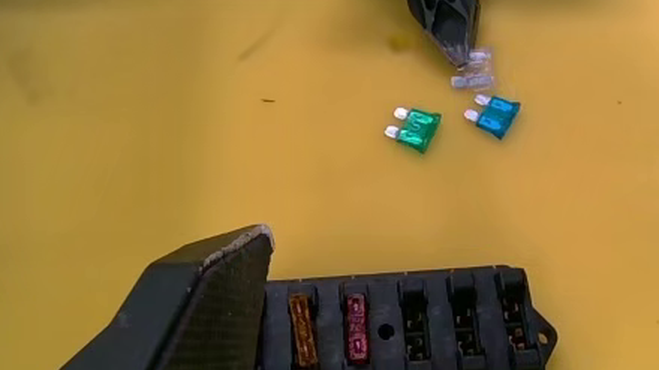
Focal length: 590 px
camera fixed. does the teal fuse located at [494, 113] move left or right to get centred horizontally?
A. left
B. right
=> A. left
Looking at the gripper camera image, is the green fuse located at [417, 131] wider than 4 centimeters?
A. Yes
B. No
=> B. No
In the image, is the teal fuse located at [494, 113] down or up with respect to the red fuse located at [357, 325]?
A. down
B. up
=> B. up
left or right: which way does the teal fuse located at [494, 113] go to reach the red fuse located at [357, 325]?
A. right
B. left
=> B. left
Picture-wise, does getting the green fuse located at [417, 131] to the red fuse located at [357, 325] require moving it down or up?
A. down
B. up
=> A. down
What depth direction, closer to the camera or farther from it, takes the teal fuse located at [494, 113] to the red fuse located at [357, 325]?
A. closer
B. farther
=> A. closer
